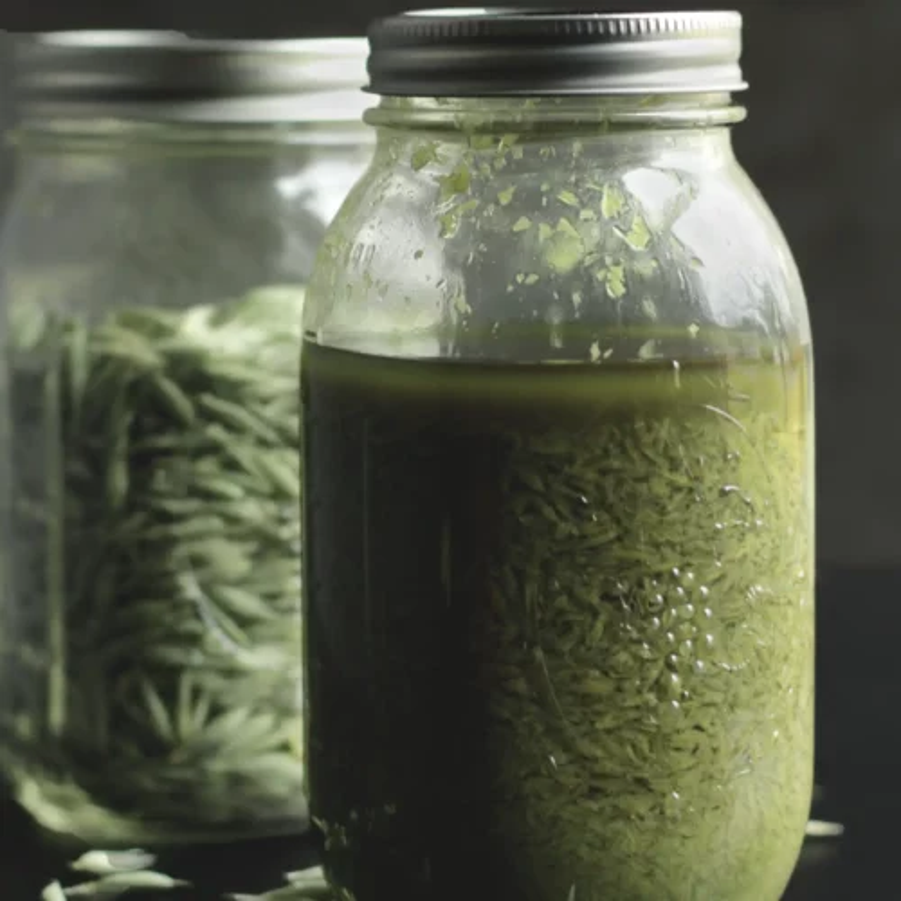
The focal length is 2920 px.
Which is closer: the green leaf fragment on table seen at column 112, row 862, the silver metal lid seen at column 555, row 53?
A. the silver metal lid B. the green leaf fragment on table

A

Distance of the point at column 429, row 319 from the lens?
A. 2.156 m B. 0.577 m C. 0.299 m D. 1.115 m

B

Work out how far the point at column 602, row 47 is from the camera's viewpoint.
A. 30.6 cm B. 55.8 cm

B

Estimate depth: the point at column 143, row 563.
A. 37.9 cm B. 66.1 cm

B

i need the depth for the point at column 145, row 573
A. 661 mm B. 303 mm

A

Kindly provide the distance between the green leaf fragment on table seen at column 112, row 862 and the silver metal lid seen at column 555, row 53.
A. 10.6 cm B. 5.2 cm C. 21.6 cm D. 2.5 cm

C

